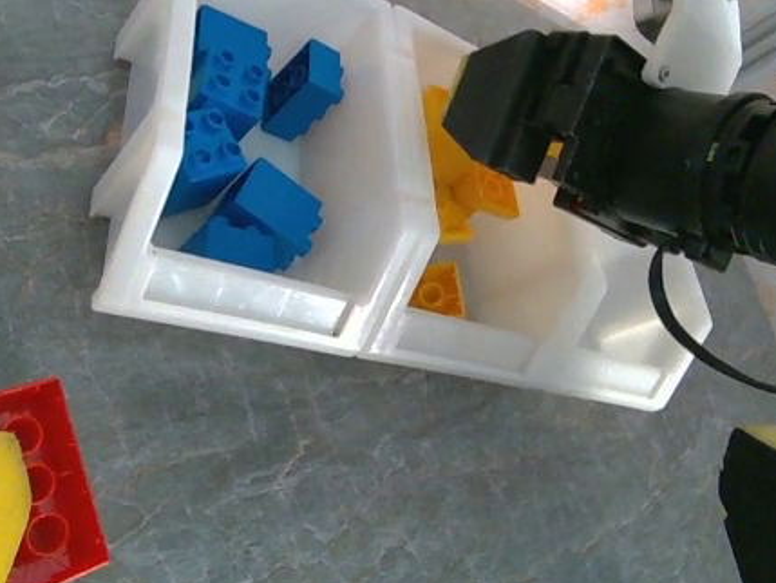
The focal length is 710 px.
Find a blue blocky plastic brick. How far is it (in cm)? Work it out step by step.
Pixel: (306, 87)
Endpoints: (265, 129), (339, 55)
Size in the image = sqrt((339 - 265)^2 + (129 - 55)^2) = 105 px
Actual size ≈ 5.6 cm
Depth = focal length * actual size / size in the image = 710 * 5.6 / 105 = 37.9 cm
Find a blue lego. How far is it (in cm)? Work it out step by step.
Pixel: (221, 241)
Endpoints: (196, 233), (273, 252)
Size in the image = sqrt((273 - 196)^2 + (252 - 233)^2) = 79 px
Actual size ≈ 3.4 cm
Depth = focal length * actual size / size in the image = 710 * 3.4 / 79 = 30.6 cm
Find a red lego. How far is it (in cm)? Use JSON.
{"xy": [66, 545], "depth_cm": 22.6}
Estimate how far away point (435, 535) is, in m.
0.338
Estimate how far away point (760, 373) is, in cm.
63.0
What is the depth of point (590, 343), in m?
0.483
